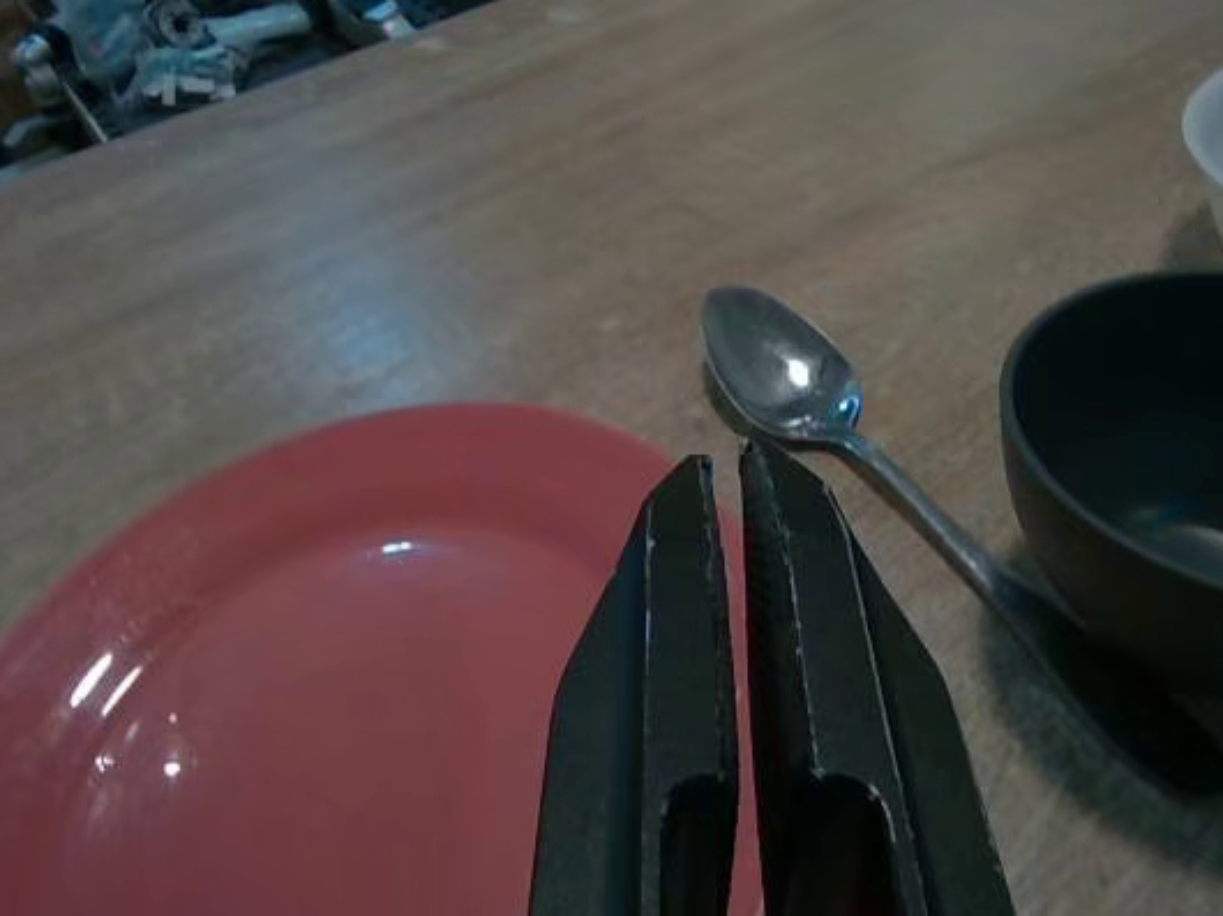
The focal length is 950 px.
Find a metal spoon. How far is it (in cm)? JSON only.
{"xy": [783, 374], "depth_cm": 27.9}
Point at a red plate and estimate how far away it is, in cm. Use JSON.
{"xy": [275, 707], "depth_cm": 22.4}
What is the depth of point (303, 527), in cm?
25.6
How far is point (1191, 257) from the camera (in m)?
0.30
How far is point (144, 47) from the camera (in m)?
1.35
